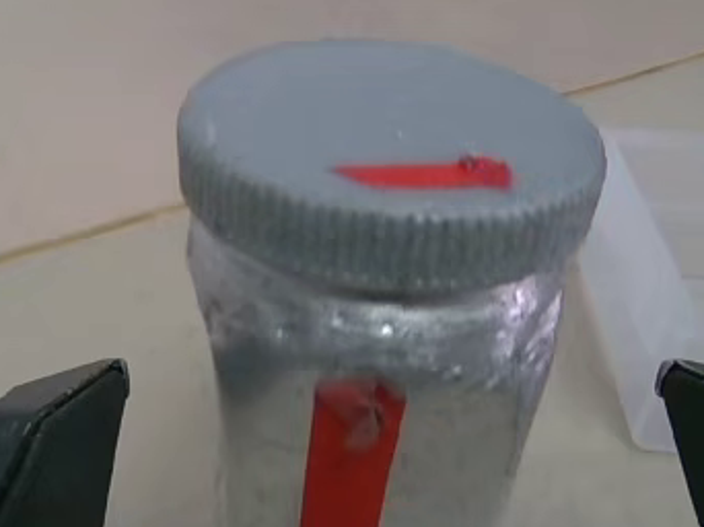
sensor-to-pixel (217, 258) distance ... 3.5 in
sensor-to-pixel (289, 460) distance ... 3.8 in
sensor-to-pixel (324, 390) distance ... 3.5 in
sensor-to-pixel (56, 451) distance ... 3.0 in
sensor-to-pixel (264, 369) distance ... 3.6 in
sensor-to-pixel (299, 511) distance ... 4.0 in
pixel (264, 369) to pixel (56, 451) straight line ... 1.0 in
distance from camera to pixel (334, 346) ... 3.4 in
